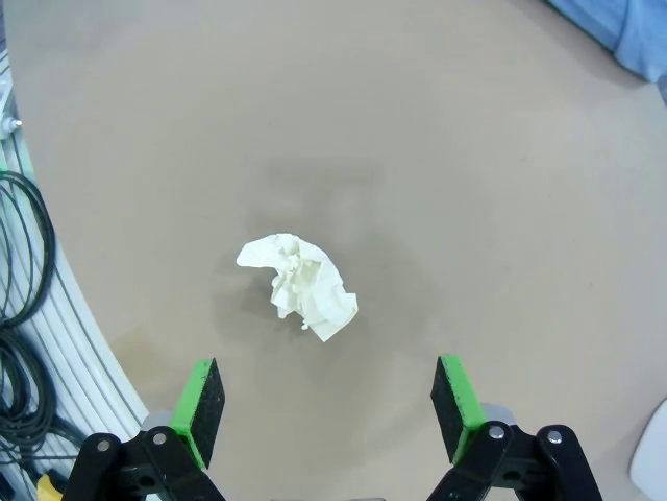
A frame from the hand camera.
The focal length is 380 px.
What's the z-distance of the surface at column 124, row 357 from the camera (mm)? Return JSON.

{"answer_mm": 276}

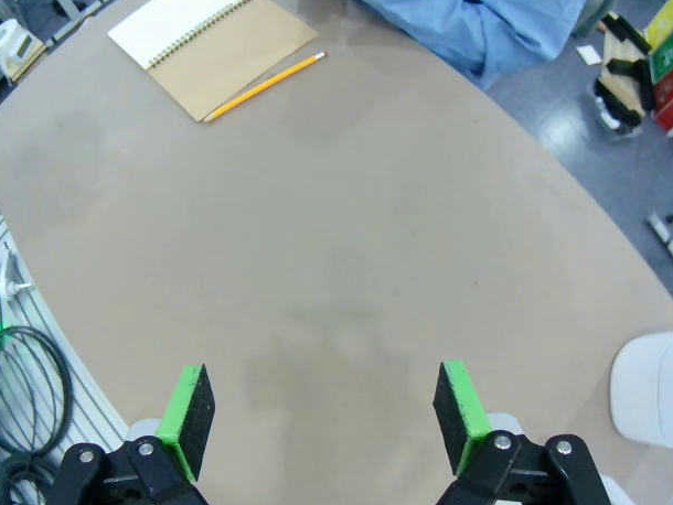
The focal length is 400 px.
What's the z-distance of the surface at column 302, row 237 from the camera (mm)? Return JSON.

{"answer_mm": 430}

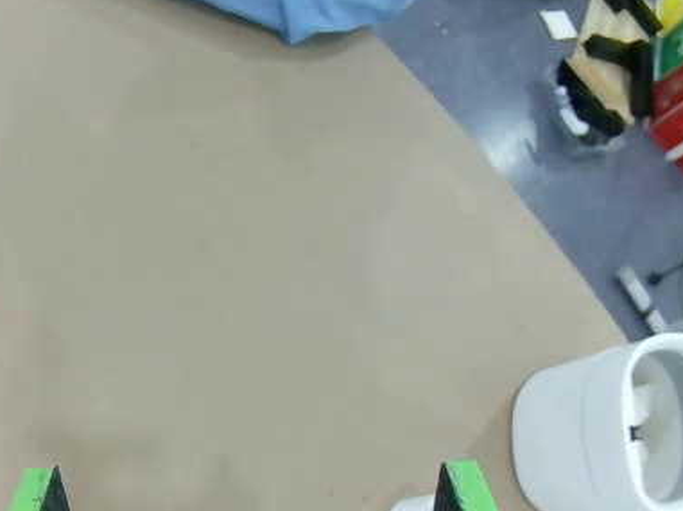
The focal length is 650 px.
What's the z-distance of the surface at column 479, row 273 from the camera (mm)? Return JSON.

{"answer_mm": 561}

